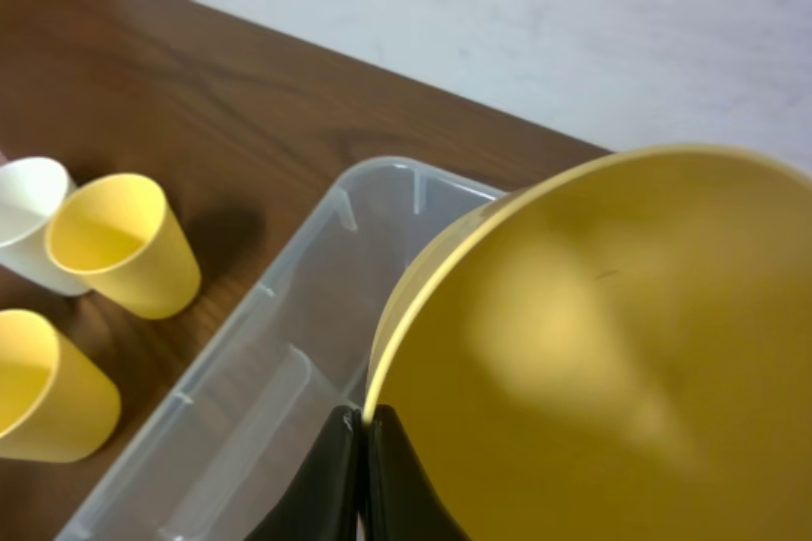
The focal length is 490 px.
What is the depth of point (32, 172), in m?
0.339
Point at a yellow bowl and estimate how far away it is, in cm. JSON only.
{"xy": [608, 361], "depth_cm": 14.1}
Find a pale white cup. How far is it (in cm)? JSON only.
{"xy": [6, 209], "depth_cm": 33.8}
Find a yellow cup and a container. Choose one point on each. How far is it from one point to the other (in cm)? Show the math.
Yellow cup: at (12, 397), depth ≈ 28.4 cm
Container: at (197, 480), depth ≈ 18.4 cm
Gap in the image plane ≈ 14.2 cm
Depth gap = 28.4 - 18.4 = 10.0 cm
Distance = √(gap in the image plane² + depth gap²) = √(14.2² + 10.0²) = 17.4 cm
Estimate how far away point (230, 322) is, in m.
0.187
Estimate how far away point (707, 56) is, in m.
0.283
